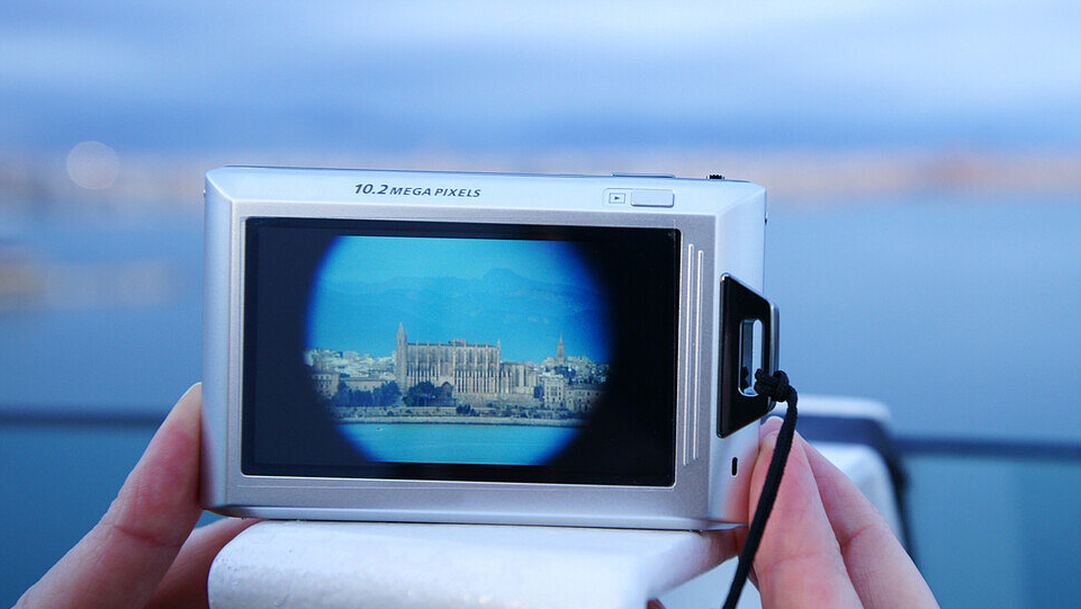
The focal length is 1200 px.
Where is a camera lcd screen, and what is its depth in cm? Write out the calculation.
Position in the image: (460, 351)
Edges: (245, 345), (676, 359)
Size in the image = sqrt((676 - 245)^2 + (359 - 345)^2) = 431 px
Actual size ≈ 7.2 cm
Depth = focal length * actual size / size in the image = 1200 * 7.2 / 431 = 20.0 cm
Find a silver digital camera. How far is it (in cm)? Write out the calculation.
Position in the image: (483, 346)
Edges: (206, 340), (775, 350)
Size in the image = sqrt((775 - 206)^2 + (350 - 340)^2) = 569 px
Actual size ≈ 9.5 cm
Depth = focal length * actual size / size in the image = 1200 * 9.5 / 569 = 20.0 cm
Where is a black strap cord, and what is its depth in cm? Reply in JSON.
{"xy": [773, 480], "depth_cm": 18.8}
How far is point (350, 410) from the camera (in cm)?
20.3
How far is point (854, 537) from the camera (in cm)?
21.6
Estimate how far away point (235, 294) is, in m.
0.201
